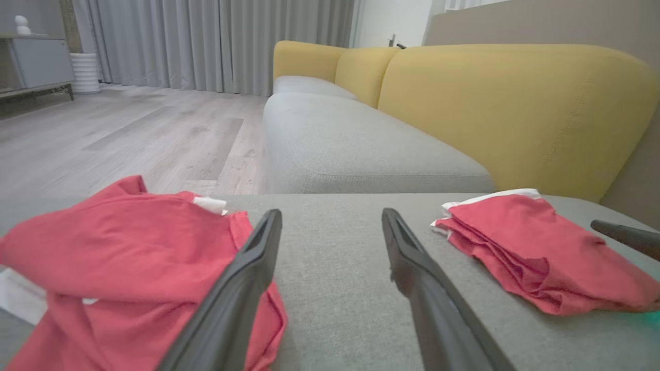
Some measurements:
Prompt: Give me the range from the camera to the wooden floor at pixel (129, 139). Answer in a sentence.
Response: From where the picture was taken, the wooden floor at pixel (129, 139) is about 1.429 metres away.

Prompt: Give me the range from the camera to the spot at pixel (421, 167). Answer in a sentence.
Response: From where the picture was taken, the spot at pixel (421, 167) is about 0.611 metres away.

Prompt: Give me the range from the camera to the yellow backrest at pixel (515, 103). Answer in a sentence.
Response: From where the picture was taken, the yellow backrest at pixel (515, 103) is about 0.667 metres away.

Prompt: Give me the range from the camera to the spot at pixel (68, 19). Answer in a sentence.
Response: From where the picture was taken, the spot at pixel (68, 19) is about 2.054 metres away.

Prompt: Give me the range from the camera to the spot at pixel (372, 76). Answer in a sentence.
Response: From where the picture was taken, the spot at pixel (372, 76) is about 1.623 metres away.

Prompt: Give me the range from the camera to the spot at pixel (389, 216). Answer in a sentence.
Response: From where the picture was taken, the spot at pixel (389, 216) is about 0.099 metres away.

